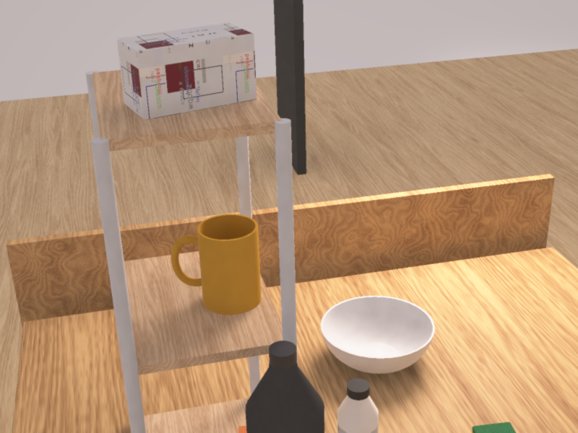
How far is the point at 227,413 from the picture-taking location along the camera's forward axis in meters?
1.255

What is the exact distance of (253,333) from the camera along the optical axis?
0.969 m

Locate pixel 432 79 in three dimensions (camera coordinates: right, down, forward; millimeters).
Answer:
(950, -907, 5483)

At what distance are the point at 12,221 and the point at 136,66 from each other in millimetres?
3054

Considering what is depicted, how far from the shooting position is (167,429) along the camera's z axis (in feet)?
4.020

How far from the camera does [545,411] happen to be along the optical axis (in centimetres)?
125.6

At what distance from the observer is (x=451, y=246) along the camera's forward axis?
1726 mm

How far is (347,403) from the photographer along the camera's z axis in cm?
109.2

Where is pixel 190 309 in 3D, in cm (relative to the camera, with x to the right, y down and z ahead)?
(-12.2, 11.5, 102.2)

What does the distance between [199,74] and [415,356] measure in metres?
0.647

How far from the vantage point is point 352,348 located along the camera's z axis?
4.631 ft

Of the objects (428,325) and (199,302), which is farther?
(428,325)

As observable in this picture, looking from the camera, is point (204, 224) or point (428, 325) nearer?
point (204, 224)

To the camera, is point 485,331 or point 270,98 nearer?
point 485,331

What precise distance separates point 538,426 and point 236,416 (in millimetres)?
450

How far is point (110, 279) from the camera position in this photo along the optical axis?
861 mm

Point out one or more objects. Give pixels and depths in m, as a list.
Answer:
- bottle (357, 410): 1.084 m
- mug (225, 263): 0.976 m

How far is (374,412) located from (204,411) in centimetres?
29.5
